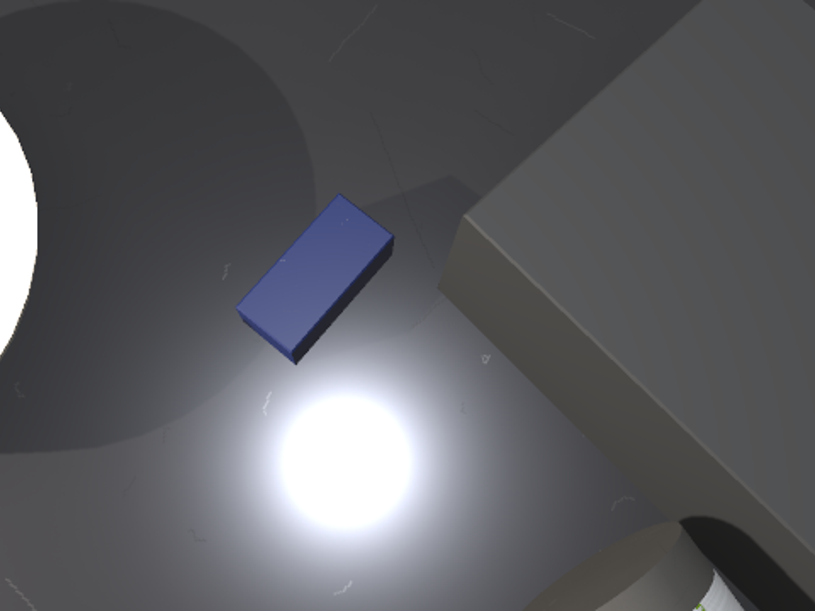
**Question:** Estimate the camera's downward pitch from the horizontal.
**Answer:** 74°

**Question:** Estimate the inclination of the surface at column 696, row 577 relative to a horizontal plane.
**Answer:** 41°

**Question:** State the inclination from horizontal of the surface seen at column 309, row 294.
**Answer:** 0°

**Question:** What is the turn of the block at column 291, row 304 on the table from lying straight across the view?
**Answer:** 51°

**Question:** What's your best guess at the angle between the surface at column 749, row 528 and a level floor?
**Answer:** 90°

